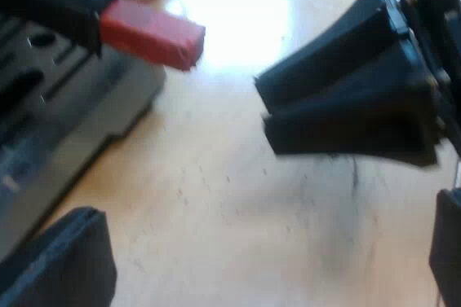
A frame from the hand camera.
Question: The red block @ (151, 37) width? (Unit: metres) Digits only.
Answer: 0.024

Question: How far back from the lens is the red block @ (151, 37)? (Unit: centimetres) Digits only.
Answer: 22.7

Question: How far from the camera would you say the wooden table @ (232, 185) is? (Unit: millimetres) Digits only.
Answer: 361

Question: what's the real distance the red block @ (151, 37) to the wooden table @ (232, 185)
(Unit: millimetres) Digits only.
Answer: 161

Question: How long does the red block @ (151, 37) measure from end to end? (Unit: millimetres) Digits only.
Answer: 49

